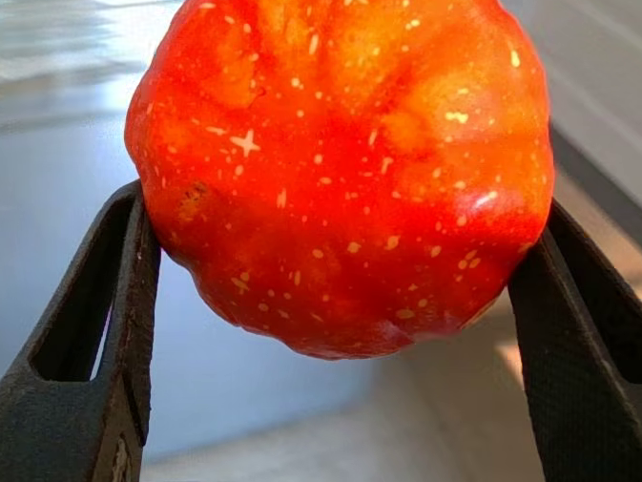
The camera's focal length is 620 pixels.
Subtracting the depth of the spot at (273,382) from that of the spot at (429,435) gives 175 mm.
Straight-line distance, the spot at (27,70) to the spot at (273,382): 654 mm.
The depth of the spot at (386,481) is 1147 mm.
From the camera's viewpoint, the closer of the spot at (94,77) and the spot at (611,52) is the spot at (611,52).
The spot at (27,70) appears at a camera distance of 551 mm.
